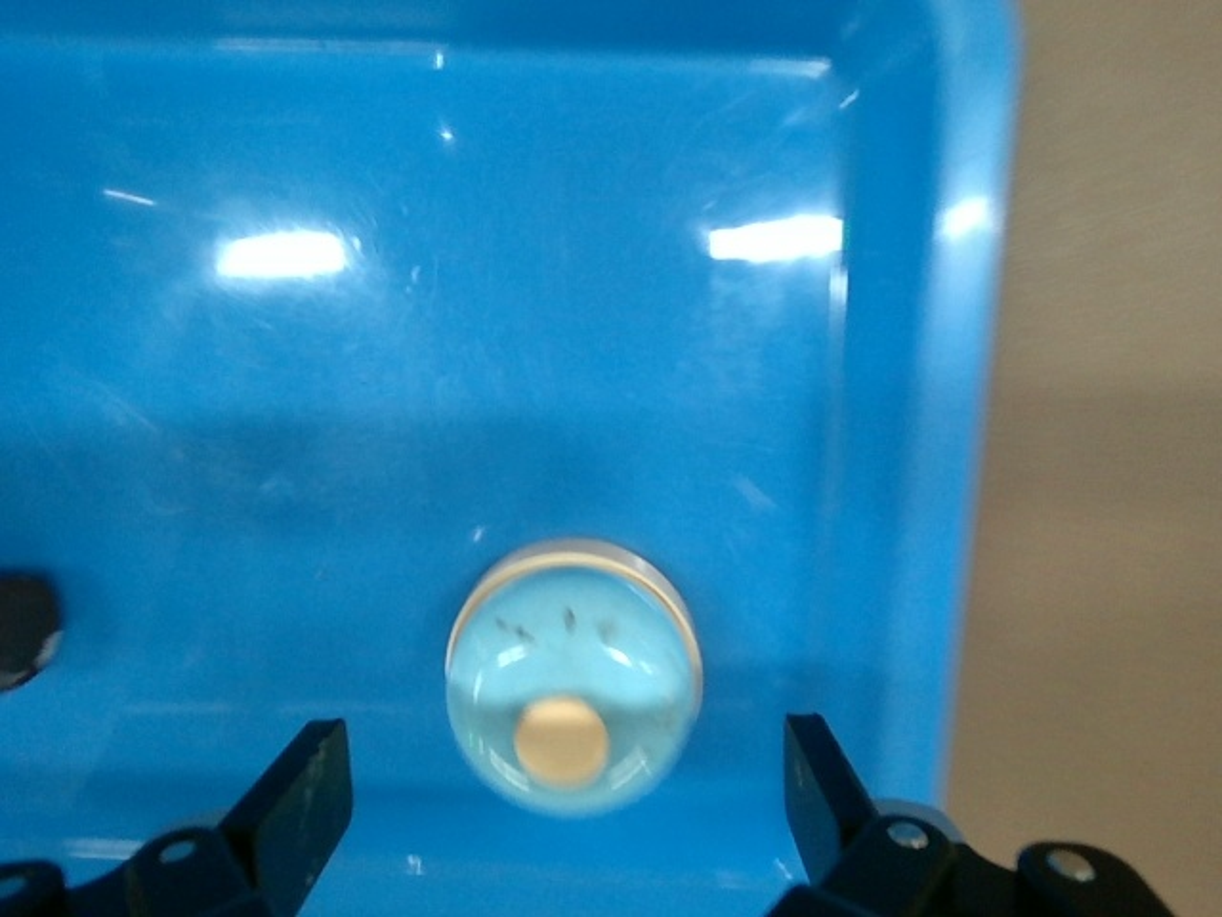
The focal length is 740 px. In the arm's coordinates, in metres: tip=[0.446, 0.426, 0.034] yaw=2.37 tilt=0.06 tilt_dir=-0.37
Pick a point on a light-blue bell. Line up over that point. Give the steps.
Light-blue bell: at (575, 677)
Where the gripper would land: (566, 730)
Error right in the picture ≈ 0.002 m
Error up in the picture ≈ 0.012 m
Picture right, in the arm's axes = (cos(yaw), sin(yaw)) = (cos(2.37), sin(2.37)) = (-0.717, 0.697)
Picture up, in the arm's axes = (-sin(yaw), cos(yaw)) = (-0.697, -0.717)
Move = error right · picture right + error up · picture up = 0.002 · (-0.717, 0.697) + 0.012 · (-0.697, -0.717) = (-0.010, -0.007) m
Target = tip + move = (0.446, 0.426) + (-0.010, -0.007) = (0.436, 0.419) m
Distance to move = √((-0.010)² + (-0.007)²) = 0.012 m
Lined up before the move (within 0.02 m)? 0.012 < 0.02, so yes
